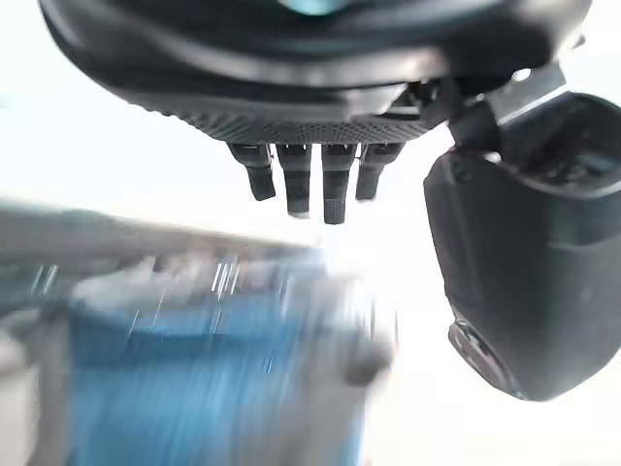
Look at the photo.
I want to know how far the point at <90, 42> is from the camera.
0.043 m

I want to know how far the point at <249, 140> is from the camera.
0.079 m

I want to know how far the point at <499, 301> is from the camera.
0.070 m

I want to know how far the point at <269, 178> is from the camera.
0.157 m

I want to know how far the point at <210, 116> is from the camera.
0.062 m

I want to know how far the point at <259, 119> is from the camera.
0.065 m

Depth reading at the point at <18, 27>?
0.171 m

